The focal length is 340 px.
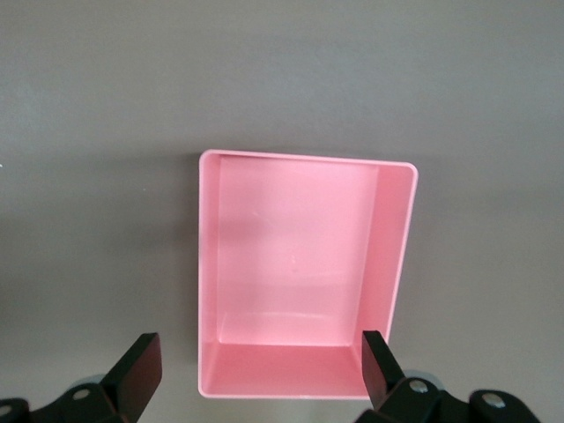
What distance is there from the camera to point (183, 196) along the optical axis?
0.47 m

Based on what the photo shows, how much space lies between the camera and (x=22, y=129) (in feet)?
1.42

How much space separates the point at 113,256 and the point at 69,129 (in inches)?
7.12

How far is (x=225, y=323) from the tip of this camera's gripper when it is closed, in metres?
0.39

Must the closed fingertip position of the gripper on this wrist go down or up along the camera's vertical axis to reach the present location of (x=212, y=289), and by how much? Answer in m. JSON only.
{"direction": "down", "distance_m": 0.049}

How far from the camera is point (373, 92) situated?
446mm

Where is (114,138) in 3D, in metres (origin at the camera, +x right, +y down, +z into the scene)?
(-0.222, -0.097, 0.442)

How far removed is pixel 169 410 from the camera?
1.845 feet

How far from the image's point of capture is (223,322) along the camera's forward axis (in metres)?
0.53

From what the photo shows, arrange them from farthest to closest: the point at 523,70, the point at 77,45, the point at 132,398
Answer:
the point at 523,70, the point at 77,45, the point at 132,398

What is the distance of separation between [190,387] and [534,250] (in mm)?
586

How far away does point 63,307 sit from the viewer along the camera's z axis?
0.50m

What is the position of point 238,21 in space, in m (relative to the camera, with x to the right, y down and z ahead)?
(-0.056, -0.234, 0.414)

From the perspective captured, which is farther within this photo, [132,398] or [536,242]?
[536,242]

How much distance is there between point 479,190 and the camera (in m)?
0.49

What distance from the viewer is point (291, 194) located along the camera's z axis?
0.48 metres

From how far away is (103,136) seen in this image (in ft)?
1.44

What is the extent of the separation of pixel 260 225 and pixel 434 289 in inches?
11.51

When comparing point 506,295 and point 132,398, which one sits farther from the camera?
point 506,295

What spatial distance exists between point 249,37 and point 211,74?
0.07 m

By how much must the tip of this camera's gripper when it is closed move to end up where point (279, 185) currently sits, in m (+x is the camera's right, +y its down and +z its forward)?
(0.005, -0.098, 0.308)

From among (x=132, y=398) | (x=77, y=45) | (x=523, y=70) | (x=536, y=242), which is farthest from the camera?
(x=536, y=242)

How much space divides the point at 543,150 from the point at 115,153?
23.35 inches

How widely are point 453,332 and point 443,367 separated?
0.07 m

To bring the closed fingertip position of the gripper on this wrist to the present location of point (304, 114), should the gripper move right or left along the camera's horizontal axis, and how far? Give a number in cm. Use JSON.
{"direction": "right", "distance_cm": 3.8}

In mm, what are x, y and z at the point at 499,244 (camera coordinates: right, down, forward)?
(329, 48, 517)

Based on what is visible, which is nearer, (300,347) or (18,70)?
(18,70)
